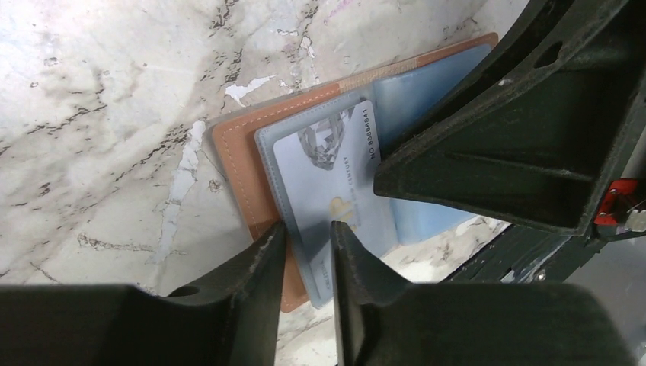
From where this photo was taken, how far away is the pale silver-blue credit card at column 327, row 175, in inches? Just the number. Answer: 6.0
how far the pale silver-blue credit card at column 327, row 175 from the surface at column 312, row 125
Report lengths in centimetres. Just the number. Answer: 2.4
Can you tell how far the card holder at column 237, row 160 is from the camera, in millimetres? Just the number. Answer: 134
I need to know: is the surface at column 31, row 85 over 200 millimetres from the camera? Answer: No
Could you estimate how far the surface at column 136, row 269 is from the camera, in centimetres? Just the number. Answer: 13.1
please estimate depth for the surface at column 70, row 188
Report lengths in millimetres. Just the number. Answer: 112
